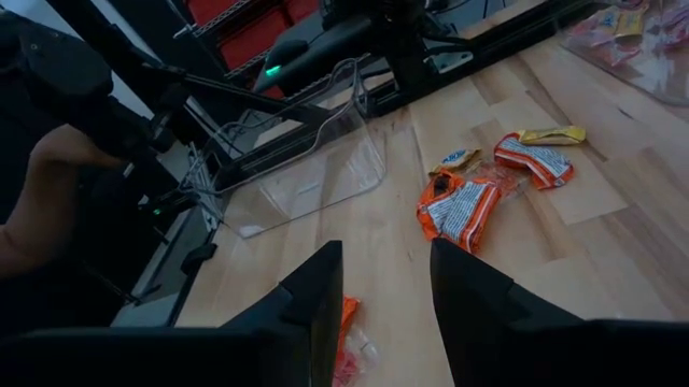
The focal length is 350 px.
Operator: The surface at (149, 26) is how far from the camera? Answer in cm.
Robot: 247.2 cm.
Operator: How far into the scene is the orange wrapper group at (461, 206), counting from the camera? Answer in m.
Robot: 0.294 m.
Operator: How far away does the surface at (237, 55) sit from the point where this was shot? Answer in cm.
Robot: 249.7 cm.
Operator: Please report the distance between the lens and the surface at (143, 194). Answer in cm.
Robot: 72.4 cm.
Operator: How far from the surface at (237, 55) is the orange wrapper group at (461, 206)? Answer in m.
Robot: 2.583 m.
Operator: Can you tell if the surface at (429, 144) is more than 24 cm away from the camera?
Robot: Yes.
